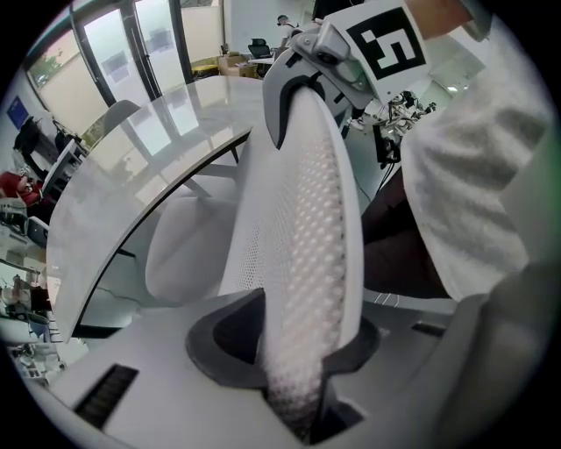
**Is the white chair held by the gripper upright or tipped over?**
The chair is upright.

**Distance from camera to the seat @ column 180, row 254 minus distance to the spot at pixel column 231, row 121: what is it?**
Around 18.1 cm.

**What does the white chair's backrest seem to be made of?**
It seems to be made of white plastic.

**hey which is further back, the spot at pixel column 176, row 252 or the spot at pixel column 280, row 128**
The spot at pixel column 176, row 252.

**Quick one: depth of the spot at pixel column 205, row 161?**
Around 22.2 cm.

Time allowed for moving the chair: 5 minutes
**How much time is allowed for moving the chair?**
5 minutes

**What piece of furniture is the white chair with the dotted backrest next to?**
A round-edged table

**Let me know the depth of the spot at pixel column 179, row 244.**
Around 45.5 cm.

